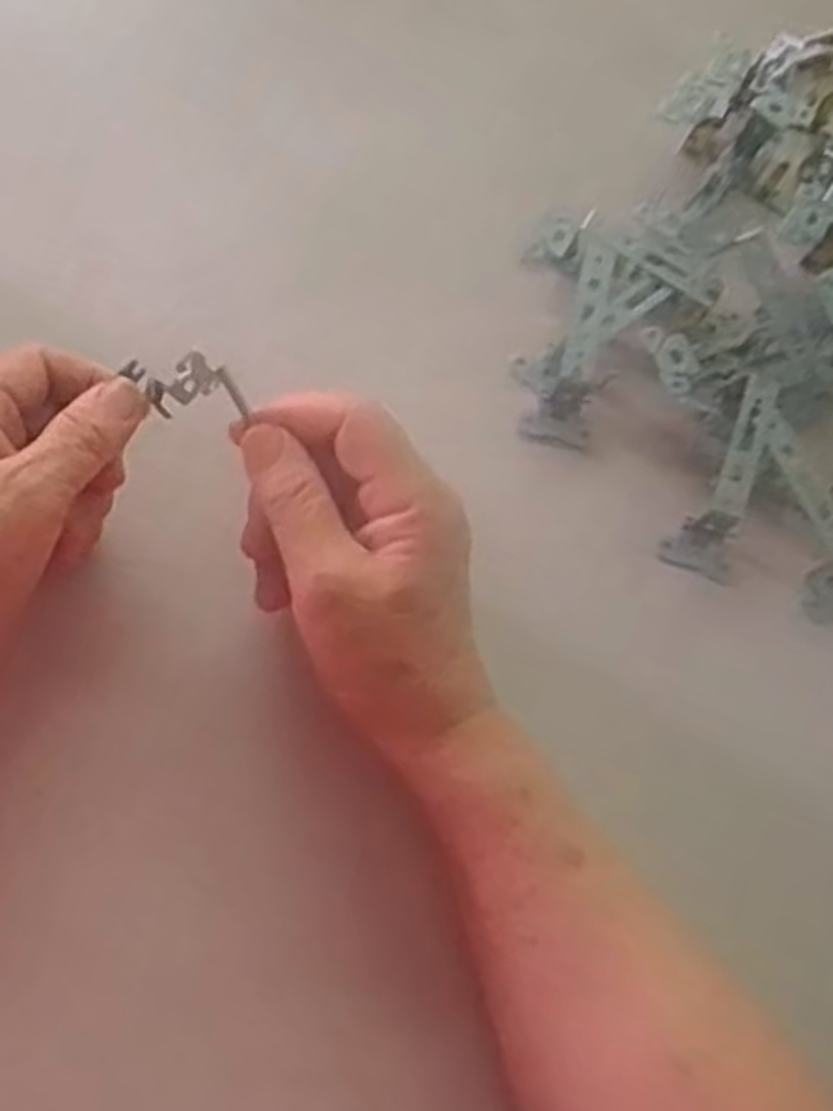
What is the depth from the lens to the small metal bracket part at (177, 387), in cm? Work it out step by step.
Edges: (117, 373), (251, 415)
True span across the view ≈ 5.4 cm
Apparent span = √((251 - 117)² + (415 - 373)²) = 140 px
Focal length ≈ 1050 px
Distance from the camera = focal length · true span / apparent span = 1050 · 5.4 / 140 = 40.5 cm
